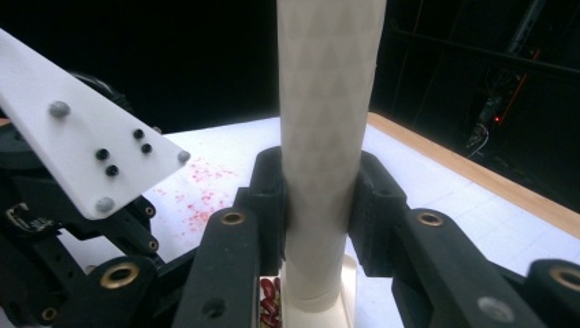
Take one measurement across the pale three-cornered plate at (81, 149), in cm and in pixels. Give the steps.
Actual size ≈ 3.5 cm
Opposite edges: (46, 166), (96, 92)
Apparent size = √((96 - 46)² + (166 - 92)²) = 89 px
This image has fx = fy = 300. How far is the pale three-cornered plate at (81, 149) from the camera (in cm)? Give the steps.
Distance from the camera = focal length × actual size / apparent size = 300 × 3.5 / 89 = 11.8 cm
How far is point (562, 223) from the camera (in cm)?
35.2
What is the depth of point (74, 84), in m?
0.117
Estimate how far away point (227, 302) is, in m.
0.048
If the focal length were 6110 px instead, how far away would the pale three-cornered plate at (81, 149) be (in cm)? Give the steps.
Distance from the camera = focal length × actual size / apparent size = 6110 × 3.5 / 89 = 240.3 cm
